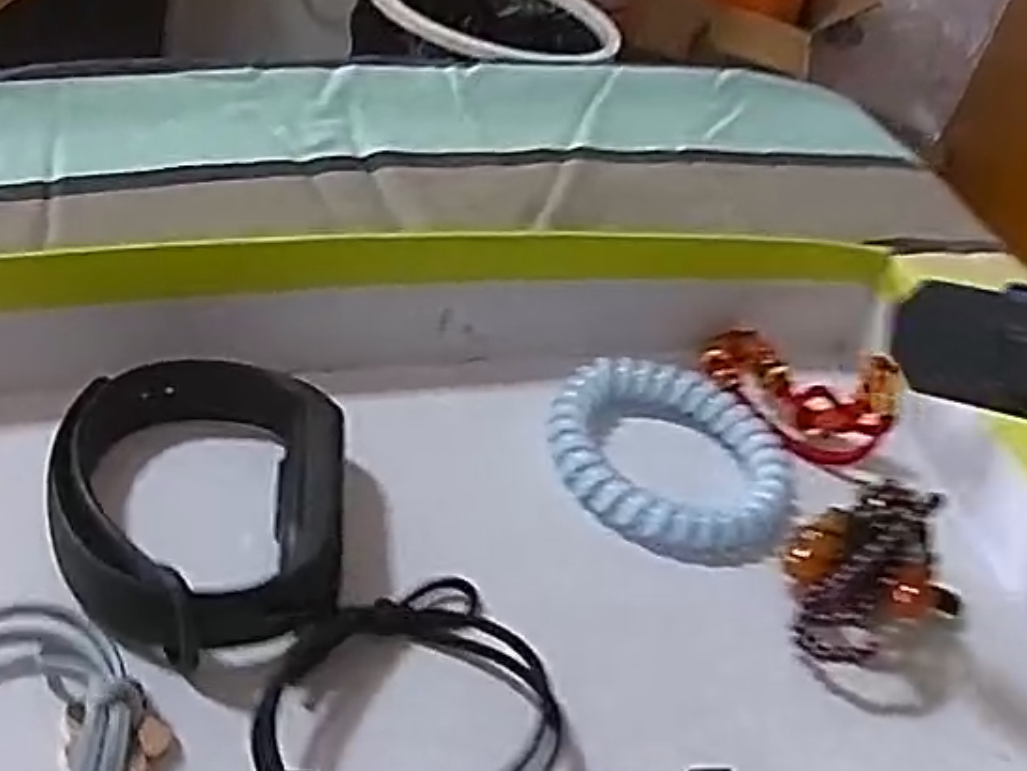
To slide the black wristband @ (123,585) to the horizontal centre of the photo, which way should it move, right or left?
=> right
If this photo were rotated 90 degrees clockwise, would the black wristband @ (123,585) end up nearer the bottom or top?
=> top
